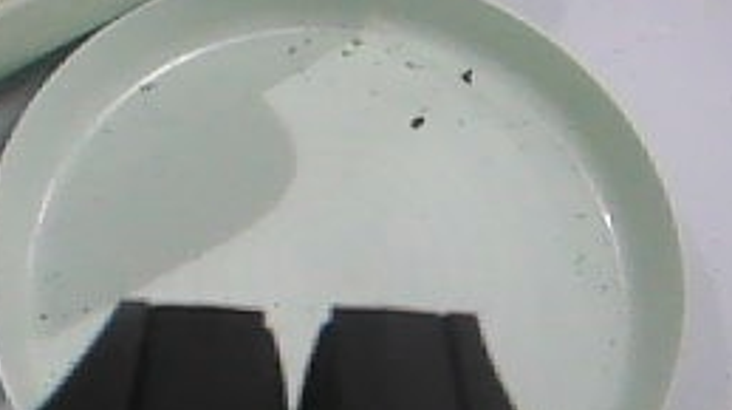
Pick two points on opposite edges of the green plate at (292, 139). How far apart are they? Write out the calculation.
Physical span ≈ 18.5 cm
Edges: (2, 158), (680, 272)
Span in pixels = √((680 − 2)² + (272 − 158)²) = 688 px
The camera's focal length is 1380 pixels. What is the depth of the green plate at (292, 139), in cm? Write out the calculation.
Distance from the camera = focal length × physical span / span in pixels = 1380 × 18.5 / 688 = 37.1 cm
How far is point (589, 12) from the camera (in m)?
0.439
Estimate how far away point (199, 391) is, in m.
0.102
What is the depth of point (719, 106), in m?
0.423
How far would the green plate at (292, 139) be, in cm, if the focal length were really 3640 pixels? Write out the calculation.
Distance from the camera = focal length × physical span / span in pixels = 3640 × 18.5 / 688 = 97.9 cm
